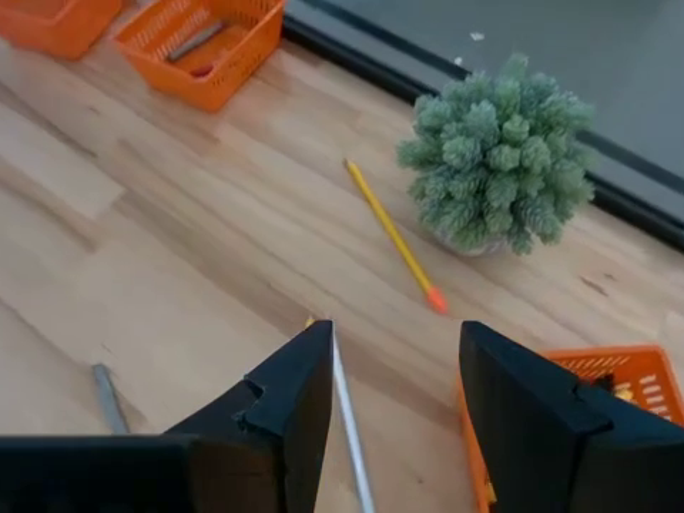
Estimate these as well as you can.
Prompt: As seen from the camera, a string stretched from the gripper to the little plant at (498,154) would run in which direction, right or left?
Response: right

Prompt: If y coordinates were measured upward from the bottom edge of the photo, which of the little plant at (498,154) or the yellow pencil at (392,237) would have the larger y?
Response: the little plant

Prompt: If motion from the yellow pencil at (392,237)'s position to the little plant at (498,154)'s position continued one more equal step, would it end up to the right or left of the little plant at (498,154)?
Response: right

